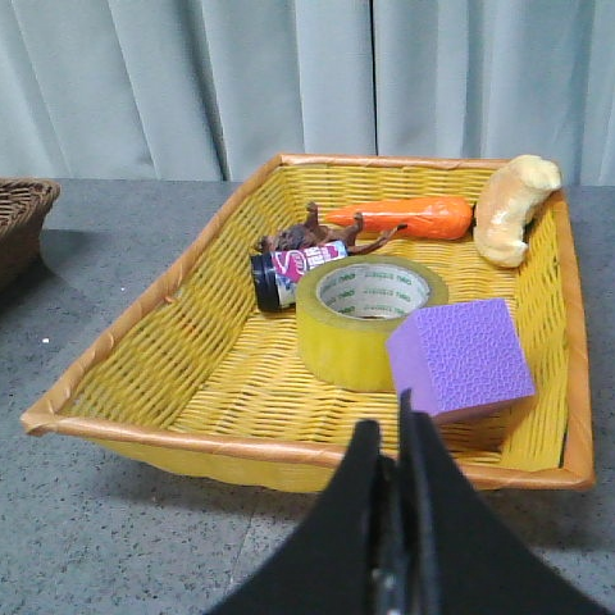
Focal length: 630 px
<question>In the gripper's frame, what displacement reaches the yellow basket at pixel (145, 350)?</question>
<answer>16.0 cm left, 11.0 cm down and 27.5 cm forward.</answer>
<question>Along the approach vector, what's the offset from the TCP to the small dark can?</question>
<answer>37.5 cm.</answer>
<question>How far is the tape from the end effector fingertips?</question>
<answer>30.3 cm.</answer>
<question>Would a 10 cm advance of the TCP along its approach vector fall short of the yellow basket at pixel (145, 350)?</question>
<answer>Yes.</answer>
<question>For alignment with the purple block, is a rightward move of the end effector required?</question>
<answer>Yes.</answer>
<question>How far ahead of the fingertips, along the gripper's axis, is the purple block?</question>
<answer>22.1 cm.</answer>
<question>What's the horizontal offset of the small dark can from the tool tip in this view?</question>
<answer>7.8 cm left.</answer>
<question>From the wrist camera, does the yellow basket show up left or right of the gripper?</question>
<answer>Left.</answer>
